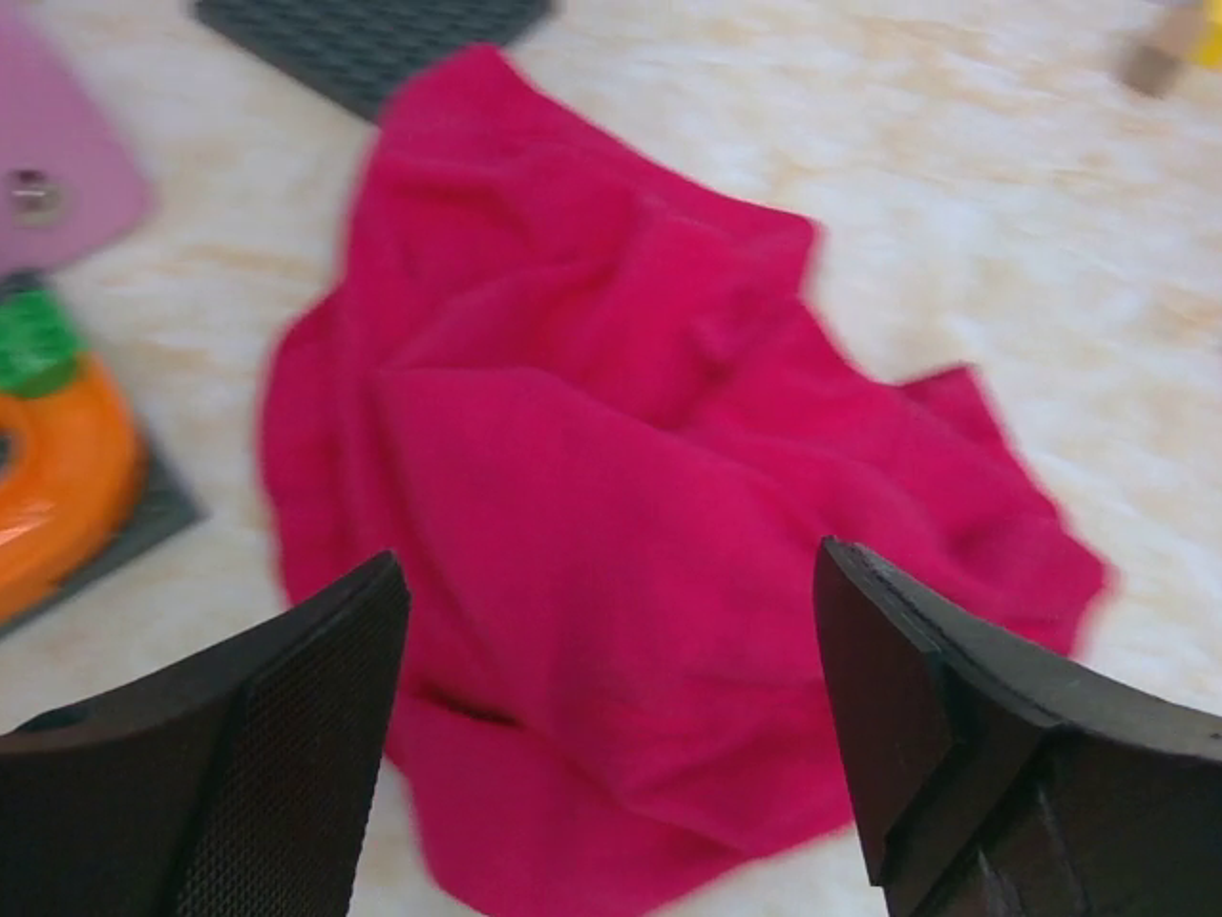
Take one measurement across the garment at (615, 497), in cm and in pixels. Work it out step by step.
Real span ≈ 29.2 cm
Edges: (375, 149), (841, 825)
Span in pixels = √((841 - 375)² + (825 - 149)²) = 821 px
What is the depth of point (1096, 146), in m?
0.435
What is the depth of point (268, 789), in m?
0.086
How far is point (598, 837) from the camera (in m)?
0.224
